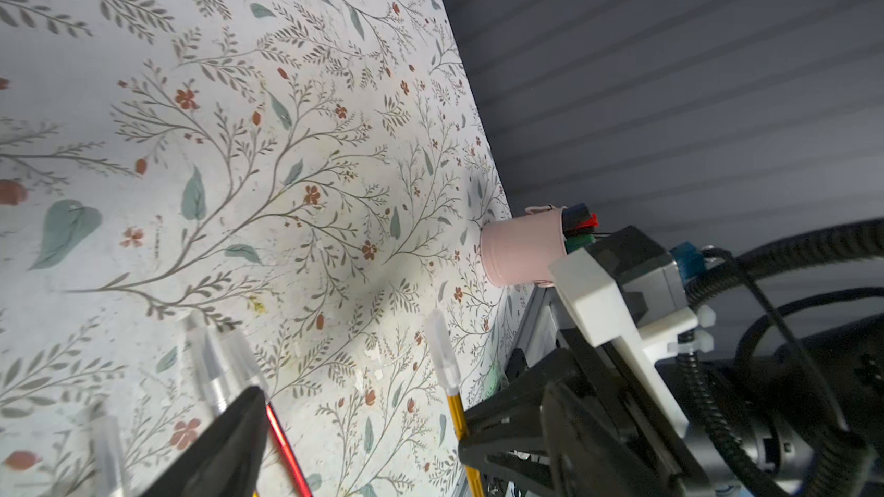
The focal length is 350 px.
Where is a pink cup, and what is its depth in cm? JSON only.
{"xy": [521, 243], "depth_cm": 47.3}
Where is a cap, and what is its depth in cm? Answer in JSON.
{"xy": [441, 355], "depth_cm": 17.7}
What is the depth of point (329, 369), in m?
0.266
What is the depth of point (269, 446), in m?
0.220
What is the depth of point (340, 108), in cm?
33.5
